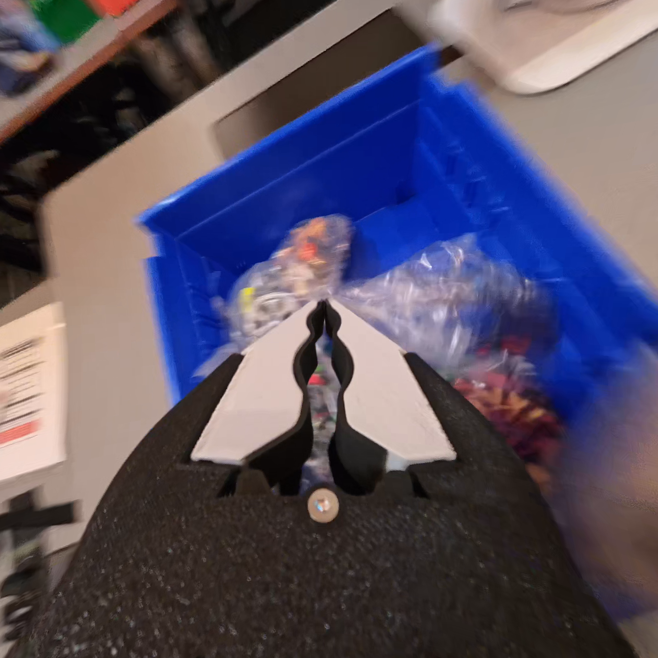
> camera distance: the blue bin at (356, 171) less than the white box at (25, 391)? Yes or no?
yes
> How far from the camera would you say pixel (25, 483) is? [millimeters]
Close to 435 mm.
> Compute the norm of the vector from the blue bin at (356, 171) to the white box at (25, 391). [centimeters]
Somewhere around 65 cm.
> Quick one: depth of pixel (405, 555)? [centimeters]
I'd estimate 5 cm.
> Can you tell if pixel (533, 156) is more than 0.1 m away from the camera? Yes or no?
yes
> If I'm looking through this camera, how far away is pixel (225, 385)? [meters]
0.08 m, roughly.
